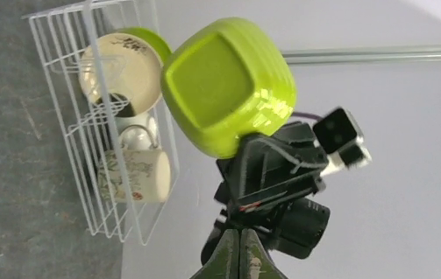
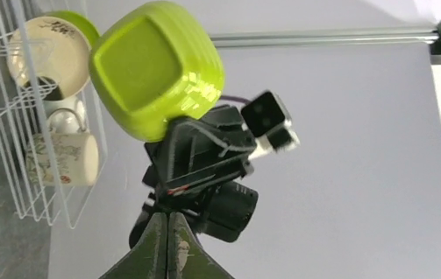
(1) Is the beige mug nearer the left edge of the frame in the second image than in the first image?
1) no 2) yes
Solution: 2) yes
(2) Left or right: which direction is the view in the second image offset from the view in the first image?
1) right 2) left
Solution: 1) right
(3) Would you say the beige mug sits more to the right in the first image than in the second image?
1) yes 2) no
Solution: 1) yes
